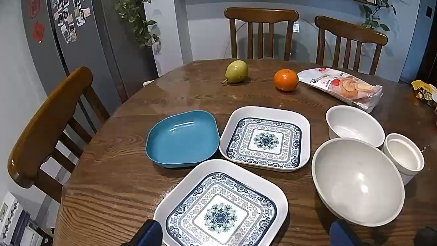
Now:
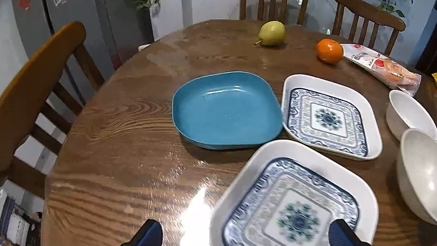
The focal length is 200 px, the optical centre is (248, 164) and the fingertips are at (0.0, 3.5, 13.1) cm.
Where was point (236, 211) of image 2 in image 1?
[178, 208]
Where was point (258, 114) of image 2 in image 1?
[204, 142]
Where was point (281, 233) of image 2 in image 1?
[205, 224]
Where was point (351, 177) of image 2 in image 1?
[268, 185]
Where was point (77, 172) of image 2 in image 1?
[85, 183]
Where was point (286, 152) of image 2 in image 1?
[218, 168]
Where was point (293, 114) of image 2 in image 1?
[236, 139]
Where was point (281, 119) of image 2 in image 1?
[218, 144]
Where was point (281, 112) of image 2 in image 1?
[220, 139]
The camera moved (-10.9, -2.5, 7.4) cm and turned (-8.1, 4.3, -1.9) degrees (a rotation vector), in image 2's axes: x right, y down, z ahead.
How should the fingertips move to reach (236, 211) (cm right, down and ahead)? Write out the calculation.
Same point in image 1: (178, 208)
Lens distortion: too large to triangulate
Depth by eye ≈ 18.9 cm
Right of the camera = (x - centre x) · depth / focal length = (236 - 248) · 18.9 / 200 = -1.1 cm
Down from the camera = (y - centre y) · depth / focal length = (211 - 164) · 18.9 / 200 = 4.4 cm
From the fingertips = (right, down, depth) - fingertips = (-1.1, 4.4, 18.9) - (0.0, 3.5, 13.1) = (-1.1, 0.9, 5.8) cm
Between the fingers? no
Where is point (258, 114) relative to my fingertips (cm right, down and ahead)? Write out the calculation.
Same point in image 1: (204, 142)
Lens distortion: small
Corrected for the turn = (204, 142) rotated by (8.1, -4.3, 1.9) degrees = (188, 110)
Disparity in x = 188 - 258 = -70 px
Pixels from centre = 188 - 248 = -60 px
Depth = (focal length · move right - pixels from centre · move ahead) / disparity = (200 · (-10.9) - (-60) · 7.4) / (-70) = (-2180 - (-444)) / (-70) = -1736 / (-70) = 24.8 cm
Right of the camera = (x - centre x) · depth / focal length = (258 - 248) · 24.8 / 200 = 1.2 cm
Down from the camera = (y - centre y) · depth / focal length = (114 - 164) · 24.8 / 200 = -6.2 cm
From the fingertips = (right, down, depth) - fingertips = (1.2, -6.2, 24.8) - (0.0, 3.5, 13.1) = (1.2, -9.7, 11.7) cm
Between the fingers? no
